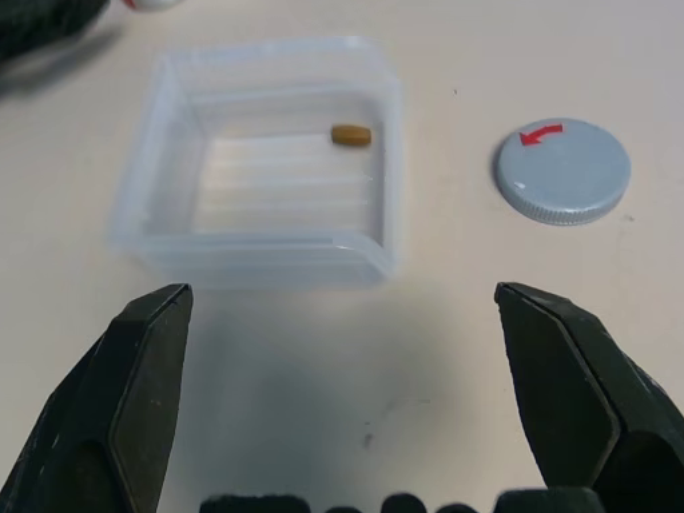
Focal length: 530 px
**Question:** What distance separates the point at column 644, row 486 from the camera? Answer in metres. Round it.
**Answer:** approx. 0.08 m

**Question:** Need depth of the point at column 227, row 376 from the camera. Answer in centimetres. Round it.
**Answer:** approx. 20 cm

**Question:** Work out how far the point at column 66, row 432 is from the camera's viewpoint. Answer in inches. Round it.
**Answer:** approx. 3 in

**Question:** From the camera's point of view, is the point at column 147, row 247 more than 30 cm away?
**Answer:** no

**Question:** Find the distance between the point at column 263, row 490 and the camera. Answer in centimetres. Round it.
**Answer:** approx. 18 cm

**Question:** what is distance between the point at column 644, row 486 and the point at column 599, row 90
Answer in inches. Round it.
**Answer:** approx. 8 in

